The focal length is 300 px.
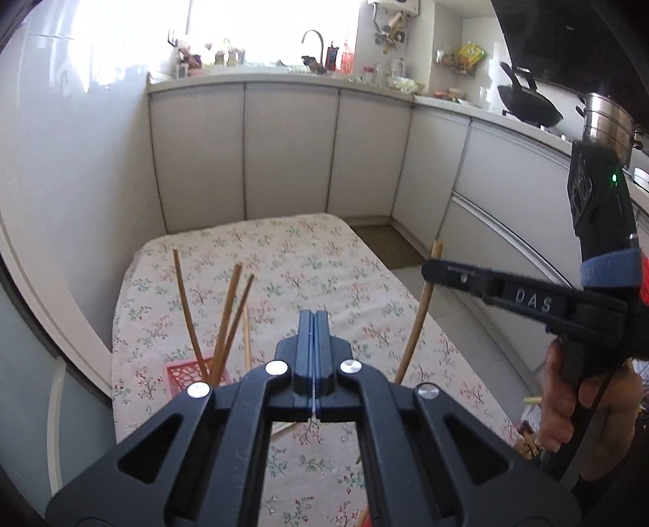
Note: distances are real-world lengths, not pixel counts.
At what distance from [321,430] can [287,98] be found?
105.7cm

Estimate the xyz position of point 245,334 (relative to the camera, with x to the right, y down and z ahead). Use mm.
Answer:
(-113, 133, 395)

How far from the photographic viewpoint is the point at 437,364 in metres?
0.374

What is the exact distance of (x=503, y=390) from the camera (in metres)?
0.593

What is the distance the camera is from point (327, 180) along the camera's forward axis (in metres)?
1.141

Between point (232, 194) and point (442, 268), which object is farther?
point (232, 194)

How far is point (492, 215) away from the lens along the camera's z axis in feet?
2.409

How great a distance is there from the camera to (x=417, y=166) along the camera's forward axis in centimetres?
110.0

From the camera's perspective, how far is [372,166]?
1163mm

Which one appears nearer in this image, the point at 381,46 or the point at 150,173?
the point at 150,173

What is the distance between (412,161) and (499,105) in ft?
2.343

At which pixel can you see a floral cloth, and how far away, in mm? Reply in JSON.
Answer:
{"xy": [292, 267], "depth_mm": 565}

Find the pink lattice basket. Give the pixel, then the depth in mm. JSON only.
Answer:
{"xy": [184, 375], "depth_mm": 249}

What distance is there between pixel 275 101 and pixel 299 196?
1.497 ft

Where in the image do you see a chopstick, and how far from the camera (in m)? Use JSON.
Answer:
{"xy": [246, 336], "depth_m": 0.392}

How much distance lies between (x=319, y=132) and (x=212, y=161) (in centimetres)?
47.2

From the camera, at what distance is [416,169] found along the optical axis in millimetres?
1103

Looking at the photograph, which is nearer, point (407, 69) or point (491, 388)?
point (491, 388)

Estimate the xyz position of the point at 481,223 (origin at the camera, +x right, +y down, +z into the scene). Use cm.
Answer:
(63.7, -11.7, 78.7)

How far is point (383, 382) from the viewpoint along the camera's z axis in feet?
0.205
